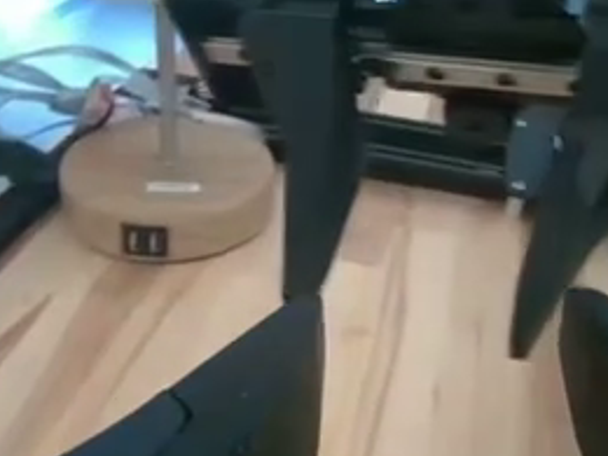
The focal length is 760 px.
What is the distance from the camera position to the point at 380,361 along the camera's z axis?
42.0 centimetres

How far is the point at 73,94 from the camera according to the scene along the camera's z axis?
1.723 feet

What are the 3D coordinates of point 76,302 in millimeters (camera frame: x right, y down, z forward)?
(-128, 42, 450)

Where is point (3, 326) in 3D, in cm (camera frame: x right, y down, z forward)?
(-16.1, 5.3, 43.1)

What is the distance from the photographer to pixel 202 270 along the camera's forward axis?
479mm

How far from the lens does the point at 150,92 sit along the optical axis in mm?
526

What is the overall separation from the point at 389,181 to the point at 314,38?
38.3 cm

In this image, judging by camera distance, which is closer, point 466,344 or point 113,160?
point 466,344

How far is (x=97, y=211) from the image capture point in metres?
0.476

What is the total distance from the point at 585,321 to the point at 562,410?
328 millimetres

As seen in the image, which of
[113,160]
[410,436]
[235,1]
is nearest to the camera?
[235,1]

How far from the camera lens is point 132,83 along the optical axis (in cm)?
53.1

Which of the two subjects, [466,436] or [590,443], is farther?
[466,436]

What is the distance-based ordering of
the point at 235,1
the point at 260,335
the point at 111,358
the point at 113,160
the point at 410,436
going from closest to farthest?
1. the point at 260,335
2. the point at 235,1
3. the point at 410,436
4. the point at 111,358
5. the point at 113,160

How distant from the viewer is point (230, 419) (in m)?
0.070

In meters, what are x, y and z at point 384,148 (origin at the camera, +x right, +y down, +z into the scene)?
(0.064, -0.062, 0.588)

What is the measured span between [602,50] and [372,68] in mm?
71

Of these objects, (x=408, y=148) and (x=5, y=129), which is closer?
(x=5, y=129)

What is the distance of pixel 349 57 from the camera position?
0.702 feet

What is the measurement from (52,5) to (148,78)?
3.004 m

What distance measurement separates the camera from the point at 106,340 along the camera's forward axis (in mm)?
425

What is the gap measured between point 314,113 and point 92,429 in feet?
0.786

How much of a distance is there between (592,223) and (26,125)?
1.413ft
